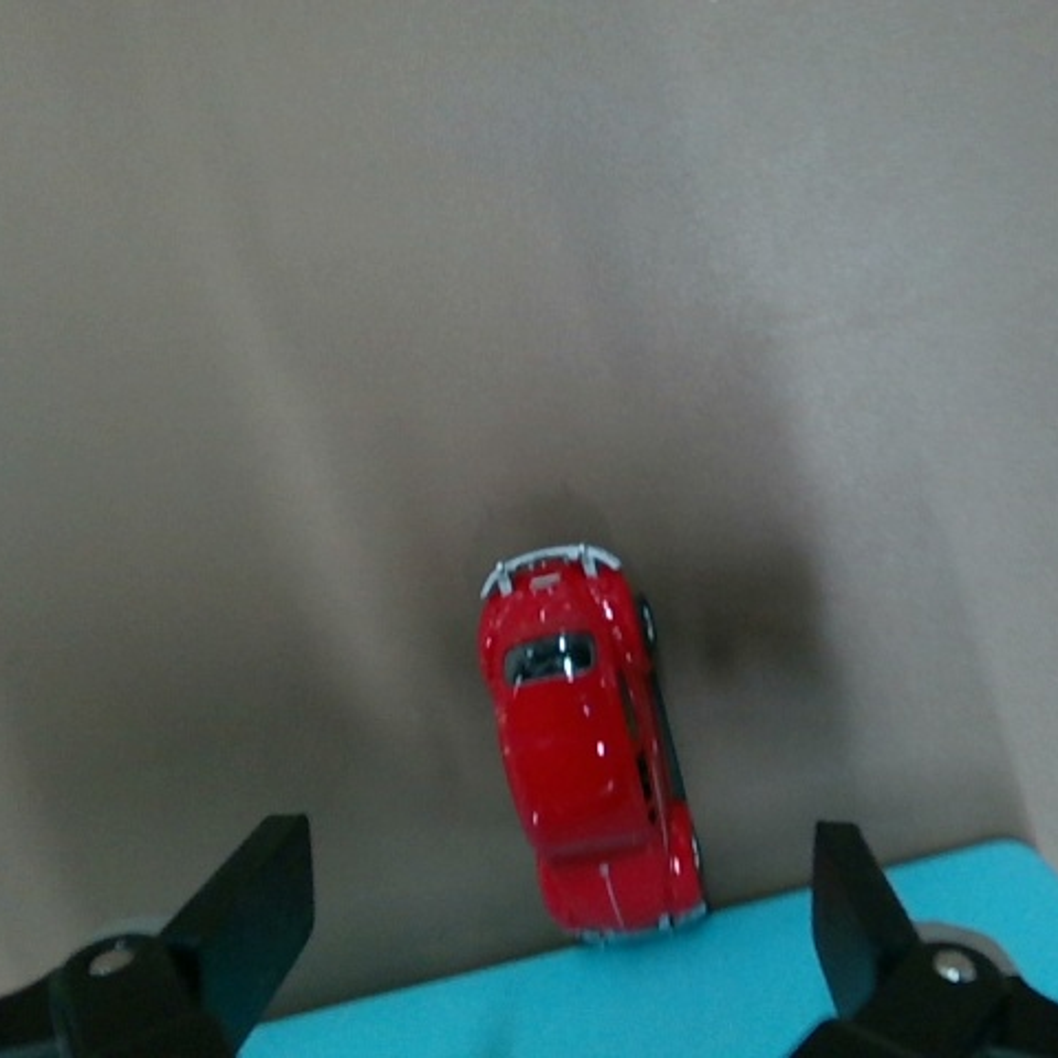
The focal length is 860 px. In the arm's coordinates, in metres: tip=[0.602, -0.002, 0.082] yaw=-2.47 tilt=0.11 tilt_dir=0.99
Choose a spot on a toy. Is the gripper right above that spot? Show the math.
Toy: at (583, 748)
Going straight down, the gripper lands at: (602, 744)
Gap right in the image ≈ -0.004 m
Gap up in the image ≈ 0.000 m
Image right, in the arm's axes = (cos(yaw), sin(yaw)) = (cos(-2.47), sin(-2.47)) = (-0.783, -0.622)
Image up, in the arm's axes = (-sin(yaw), cos(yaw)) = (0.622, -0.783)
Move = gap right × image right + gap up × image up = -0.004 × (-0.783, -0.622) + 0.000 × (0.622, -0.783) = (0.003, 0.002) m
New position = tip + move = (0.602, -0.002) + (0.003, 0.002) = (0.605, 0.000) m
Distance to move = √(0.003² + 0.002²) = 0.004 m
Lined up (within 0.02 m)? 0.004 < 0.02, so yes
